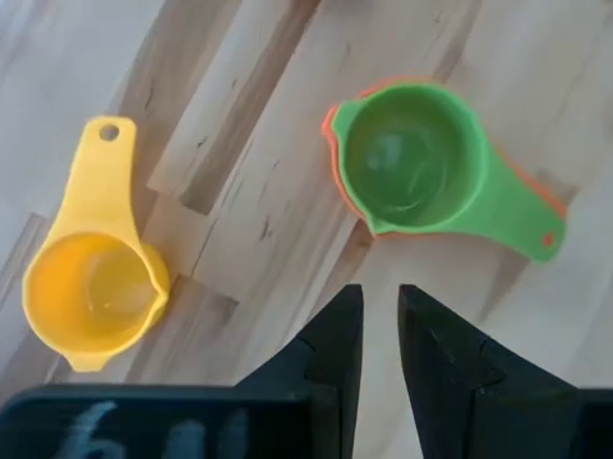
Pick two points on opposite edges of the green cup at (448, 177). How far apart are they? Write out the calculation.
Real size: about 7.2 cm
Endpoints: (391, 233), (488, 140)
Apparent size = sqrt((488 - 391)^2 + (233 - 140)^2) = 134 px
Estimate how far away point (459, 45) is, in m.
0.278
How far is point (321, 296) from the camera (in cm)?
27.5
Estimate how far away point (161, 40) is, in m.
0.266
